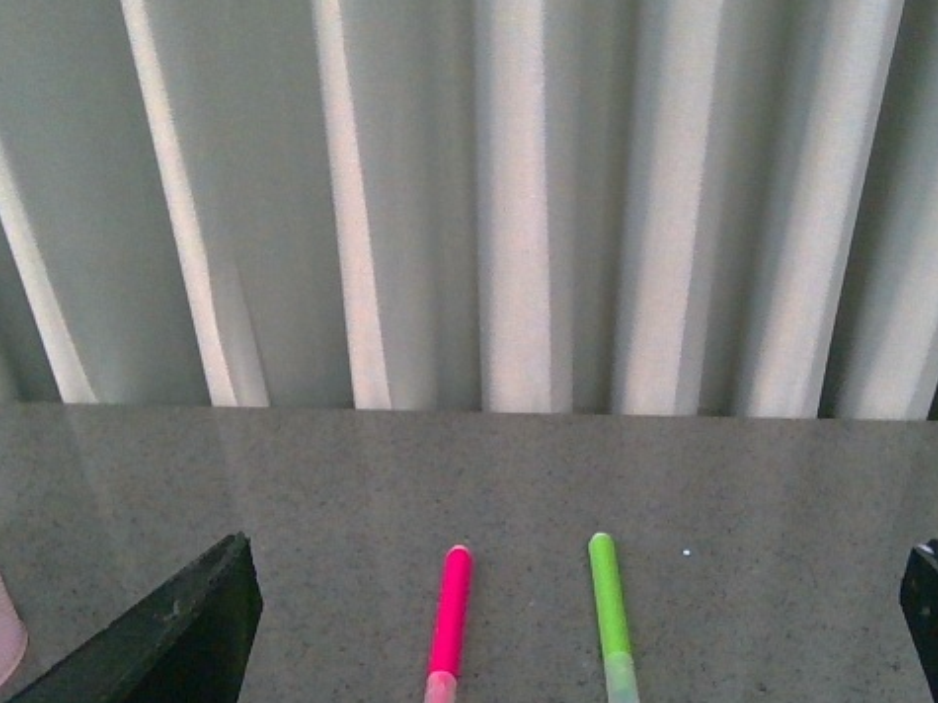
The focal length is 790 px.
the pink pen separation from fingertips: 37 centimetres
